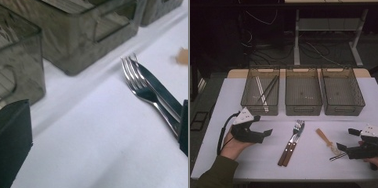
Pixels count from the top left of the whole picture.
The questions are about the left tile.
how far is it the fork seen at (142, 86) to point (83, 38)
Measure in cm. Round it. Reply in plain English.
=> Point (83, 38) lies at a distance from the fork seen at (142, 86) of about 9 centimeters.
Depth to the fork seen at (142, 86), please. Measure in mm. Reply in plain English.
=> From the viewpoint of this photo, the fork seen at (142, 86) is 234 millimeters away.
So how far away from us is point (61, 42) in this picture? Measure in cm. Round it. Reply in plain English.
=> The depth of point (61, 42) is 21 centimeters.
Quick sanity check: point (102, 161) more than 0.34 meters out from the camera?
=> No
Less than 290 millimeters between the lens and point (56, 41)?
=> Yes
